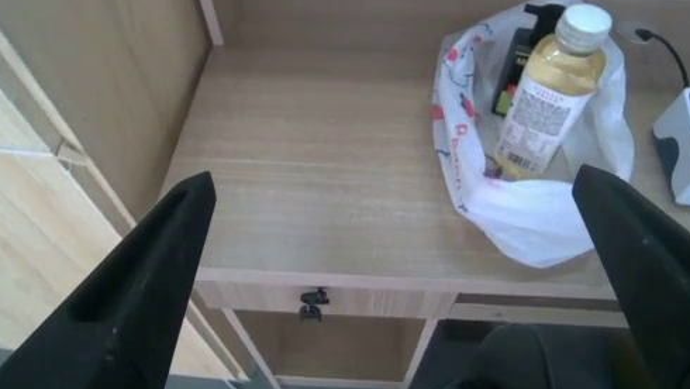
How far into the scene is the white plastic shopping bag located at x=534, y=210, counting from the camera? Around 0.387 m.
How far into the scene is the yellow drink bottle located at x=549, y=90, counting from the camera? Around 0.408 m.
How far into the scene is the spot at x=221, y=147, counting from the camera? Around 0.516 m.
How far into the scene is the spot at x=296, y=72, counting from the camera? Around 0.587 m.
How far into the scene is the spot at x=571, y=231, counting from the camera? Around 0.400 m.
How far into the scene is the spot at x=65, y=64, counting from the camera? Around 0.364 m.
